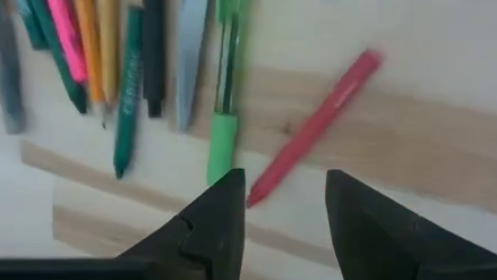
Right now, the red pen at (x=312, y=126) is 5.0 cm from the gripper tips.
